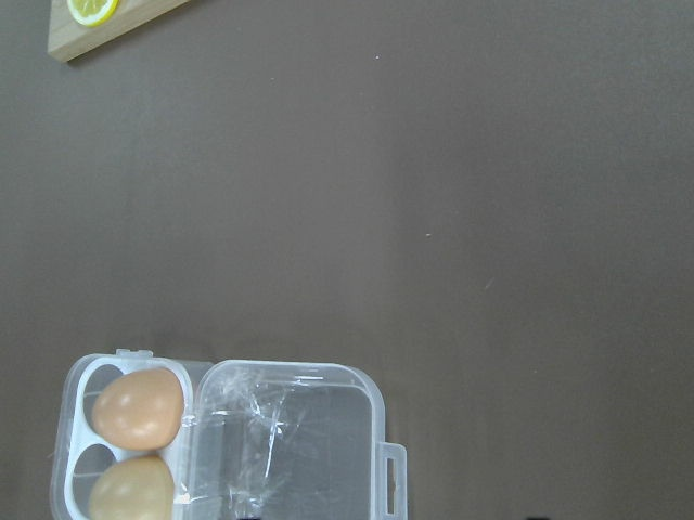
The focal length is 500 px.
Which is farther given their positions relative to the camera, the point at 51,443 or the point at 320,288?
the point at 51,443

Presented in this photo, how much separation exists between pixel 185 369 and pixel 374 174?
150 mm

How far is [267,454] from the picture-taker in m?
0.269

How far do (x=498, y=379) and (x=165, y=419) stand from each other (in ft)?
0.553

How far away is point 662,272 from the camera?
0.682ft

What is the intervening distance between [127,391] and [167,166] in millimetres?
167

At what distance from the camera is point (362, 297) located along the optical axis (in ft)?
0.882

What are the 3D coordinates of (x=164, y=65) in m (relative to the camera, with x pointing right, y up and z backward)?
(-0.140, 0.147, -0.380)

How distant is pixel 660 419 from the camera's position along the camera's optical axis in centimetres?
19.9

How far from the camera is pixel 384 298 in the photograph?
0.863 ft

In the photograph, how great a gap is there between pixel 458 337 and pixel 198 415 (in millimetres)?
141

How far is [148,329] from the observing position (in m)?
0.337

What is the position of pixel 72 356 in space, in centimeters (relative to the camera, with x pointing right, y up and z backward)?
(-20.3, -7.2, -36.8)

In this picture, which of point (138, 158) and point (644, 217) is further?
point (138, 158)

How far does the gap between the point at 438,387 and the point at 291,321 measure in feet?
0.303

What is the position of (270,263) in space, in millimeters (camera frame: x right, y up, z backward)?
(-47, -3, -301)

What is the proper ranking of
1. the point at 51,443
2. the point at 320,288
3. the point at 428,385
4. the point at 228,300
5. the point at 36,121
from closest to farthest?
the point at 428,385 < the point at 320,288 < the point at 228,300 < the point at 51,443 < the point at 36,121

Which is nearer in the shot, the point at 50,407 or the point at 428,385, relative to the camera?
the point at 428,385

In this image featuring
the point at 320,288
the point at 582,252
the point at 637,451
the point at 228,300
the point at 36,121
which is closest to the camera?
the point at 637,451

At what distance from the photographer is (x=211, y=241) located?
32.6 cm

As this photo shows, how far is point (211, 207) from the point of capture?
33.1cm

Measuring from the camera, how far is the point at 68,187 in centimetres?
40.8
